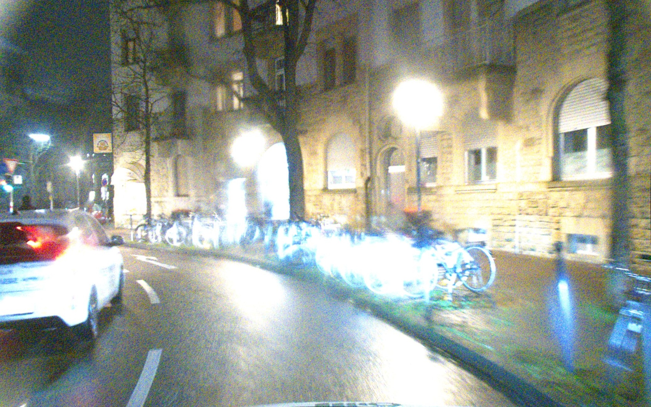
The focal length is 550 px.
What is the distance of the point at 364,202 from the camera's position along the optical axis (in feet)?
62.5

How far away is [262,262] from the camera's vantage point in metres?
13.5

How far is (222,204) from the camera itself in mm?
26303

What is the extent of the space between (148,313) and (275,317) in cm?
186

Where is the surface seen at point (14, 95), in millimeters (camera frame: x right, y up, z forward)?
(-3212, 1013, 5555)

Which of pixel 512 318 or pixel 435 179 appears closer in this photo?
pixel 512 318

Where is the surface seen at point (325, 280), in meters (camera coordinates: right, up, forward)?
(-0.10, -1.52, 10.88)

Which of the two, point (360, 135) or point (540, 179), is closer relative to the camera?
point (540, 179)

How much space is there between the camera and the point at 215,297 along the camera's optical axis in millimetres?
9033

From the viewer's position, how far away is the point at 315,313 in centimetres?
790

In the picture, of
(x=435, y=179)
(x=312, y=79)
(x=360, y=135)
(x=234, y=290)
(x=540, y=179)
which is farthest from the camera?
(x=312, y=79)

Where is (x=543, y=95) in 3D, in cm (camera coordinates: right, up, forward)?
(482, 228, 1246)

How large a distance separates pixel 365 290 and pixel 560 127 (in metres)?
6.26

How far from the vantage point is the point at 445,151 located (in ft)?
52.0

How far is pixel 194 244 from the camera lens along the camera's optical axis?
18127 mm

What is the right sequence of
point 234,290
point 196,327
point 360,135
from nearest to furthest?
point 196,327
point 234,290
point 360,135

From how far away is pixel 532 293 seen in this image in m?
8.22

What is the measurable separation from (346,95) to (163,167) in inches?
523

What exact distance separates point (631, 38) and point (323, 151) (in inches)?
599

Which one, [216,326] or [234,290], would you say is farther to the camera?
[234,290]

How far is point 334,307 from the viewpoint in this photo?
8.12m

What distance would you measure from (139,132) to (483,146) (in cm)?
2087

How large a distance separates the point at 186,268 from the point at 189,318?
634 centimetres
